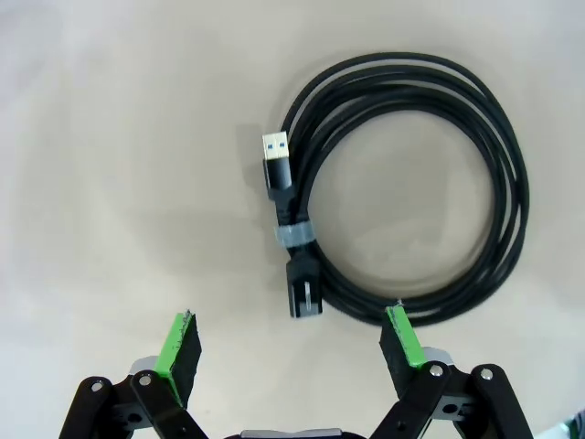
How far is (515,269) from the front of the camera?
18.9 cm

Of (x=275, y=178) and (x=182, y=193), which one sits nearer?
(x=275, y=178)

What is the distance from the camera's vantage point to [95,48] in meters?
0.16

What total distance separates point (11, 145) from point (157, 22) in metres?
0.14

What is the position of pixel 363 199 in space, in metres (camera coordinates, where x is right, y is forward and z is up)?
(0.040, 0.181, 0.014)

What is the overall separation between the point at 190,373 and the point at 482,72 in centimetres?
22.2

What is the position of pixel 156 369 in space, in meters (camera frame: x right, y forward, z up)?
(-0.044, 0.094, -0.047)

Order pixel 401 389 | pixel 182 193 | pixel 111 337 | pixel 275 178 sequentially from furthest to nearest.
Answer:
1. pixel 111 337
2. pixel 182 193
3. pixel 275 178
4. pixel 401 389

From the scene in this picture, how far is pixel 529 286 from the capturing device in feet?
0.63

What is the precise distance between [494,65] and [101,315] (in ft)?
1.01

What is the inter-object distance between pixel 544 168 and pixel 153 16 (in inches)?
10.58

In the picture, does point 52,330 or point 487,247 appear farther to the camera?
point 52,330

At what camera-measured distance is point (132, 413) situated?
85mm

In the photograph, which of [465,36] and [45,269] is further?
[45,269]

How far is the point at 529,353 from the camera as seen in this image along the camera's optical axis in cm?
20.4

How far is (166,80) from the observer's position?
0.17 metres

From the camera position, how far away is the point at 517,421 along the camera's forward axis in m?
0.06

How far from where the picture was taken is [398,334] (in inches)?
4.56

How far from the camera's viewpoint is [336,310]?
19.4cm

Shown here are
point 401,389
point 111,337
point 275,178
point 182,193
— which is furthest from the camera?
point 111,337

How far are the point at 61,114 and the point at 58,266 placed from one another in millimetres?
104

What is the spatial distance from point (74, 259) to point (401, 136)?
8.70 inches

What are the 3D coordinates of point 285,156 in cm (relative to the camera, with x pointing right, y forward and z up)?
(-0.3, 15.6, 3.2)
